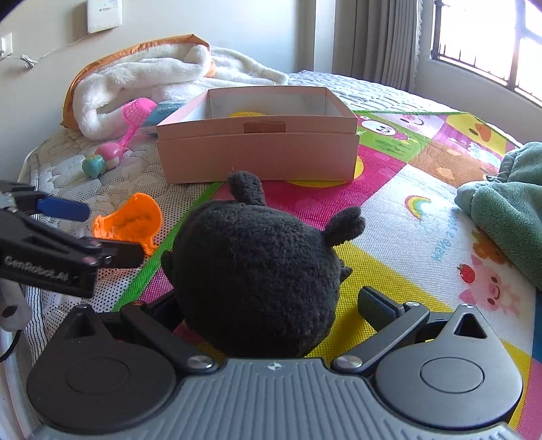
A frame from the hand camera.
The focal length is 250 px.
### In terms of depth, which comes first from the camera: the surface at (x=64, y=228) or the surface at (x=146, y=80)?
The surface at (x=64, y=228)

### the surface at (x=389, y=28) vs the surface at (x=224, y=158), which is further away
The surface at (x=389, y=28)

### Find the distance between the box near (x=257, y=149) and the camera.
22.9 centimeters

